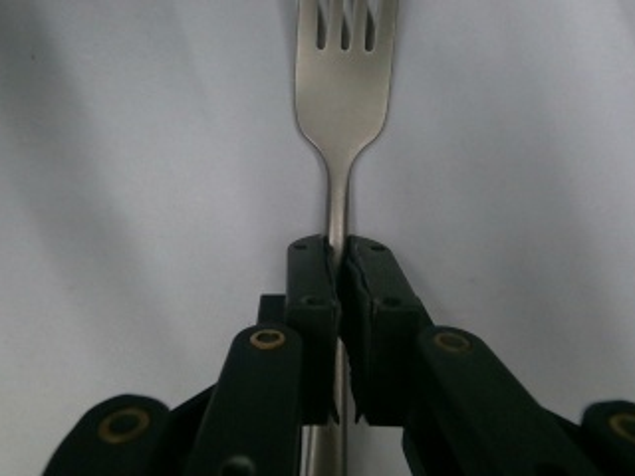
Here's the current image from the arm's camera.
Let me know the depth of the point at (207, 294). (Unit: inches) 4.4
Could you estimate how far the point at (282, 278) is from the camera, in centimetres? 11.3
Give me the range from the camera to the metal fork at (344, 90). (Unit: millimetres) 112
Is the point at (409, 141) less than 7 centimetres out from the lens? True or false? false
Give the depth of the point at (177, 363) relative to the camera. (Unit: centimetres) 11.2
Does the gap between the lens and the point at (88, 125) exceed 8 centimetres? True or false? true
